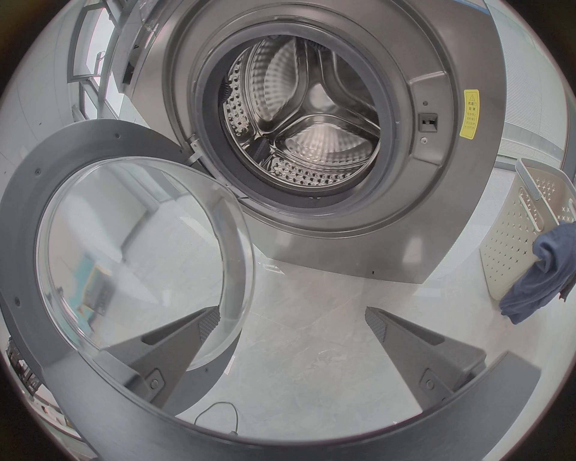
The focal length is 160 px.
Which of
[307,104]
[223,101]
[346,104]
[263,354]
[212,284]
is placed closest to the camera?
[223,101]

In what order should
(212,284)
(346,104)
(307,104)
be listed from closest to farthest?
1. (346,104)
2. (307,104)
3. (212,284)

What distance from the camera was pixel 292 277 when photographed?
0.594m

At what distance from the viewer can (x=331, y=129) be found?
1.322ft

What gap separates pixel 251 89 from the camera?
0.379 metres

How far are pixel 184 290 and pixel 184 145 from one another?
0.858 metres

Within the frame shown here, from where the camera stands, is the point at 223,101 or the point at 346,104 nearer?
the point at 223,101

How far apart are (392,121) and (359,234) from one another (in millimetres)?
212

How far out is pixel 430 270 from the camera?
0.951 feet

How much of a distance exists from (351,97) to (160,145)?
437mm

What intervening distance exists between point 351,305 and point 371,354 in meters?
0.160

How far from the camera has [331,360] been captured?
0.362 m

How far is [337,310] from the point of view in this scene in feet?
1.483

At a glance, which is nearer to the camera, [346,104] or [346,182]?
[346,182]

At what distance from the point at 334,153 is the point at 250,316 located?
0.646 metres

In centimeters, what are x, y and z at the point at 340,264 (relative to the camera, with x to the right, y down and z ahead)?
(15.0, 9.9, 43.2)

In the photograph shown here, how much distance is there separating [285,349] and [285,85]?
0.793 metres

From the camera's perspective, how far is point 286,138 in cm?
48.3

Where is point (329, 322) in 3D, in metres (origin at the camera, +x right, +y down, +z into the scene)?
(0.130, 0.287, 0.437)

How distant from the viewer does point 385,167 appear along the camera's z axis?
17.0 cm

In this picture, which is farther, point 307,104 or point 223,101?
point 307,104

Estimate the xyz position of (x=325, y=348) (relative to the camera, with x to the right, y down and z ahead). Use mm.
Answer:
(110, 352, 391)

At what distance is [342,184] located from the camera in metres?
0.289
